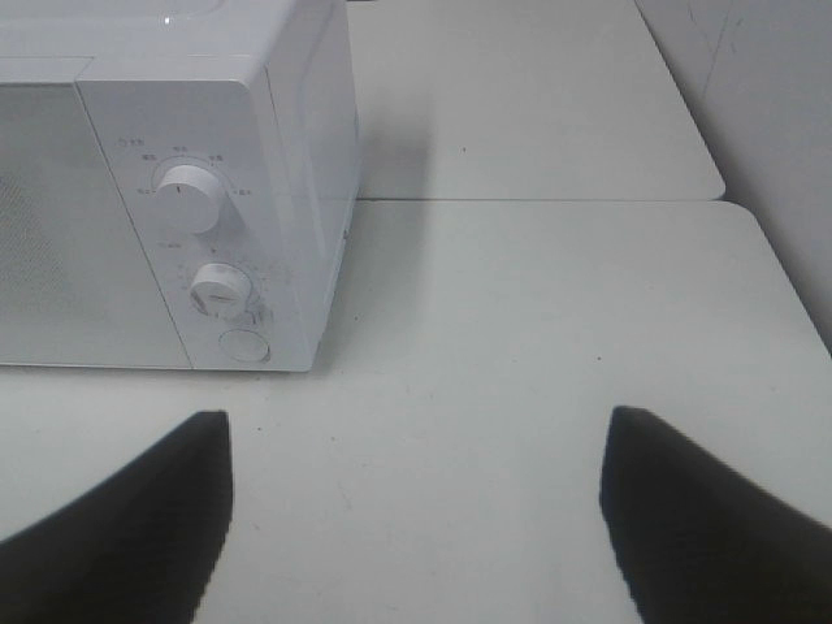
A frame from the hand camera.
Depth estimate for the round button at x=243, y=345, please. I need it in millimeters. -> Depth: 481 millimeters.
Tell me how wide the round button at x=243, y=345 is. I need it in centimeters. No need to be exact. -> 4 centimeters wide.
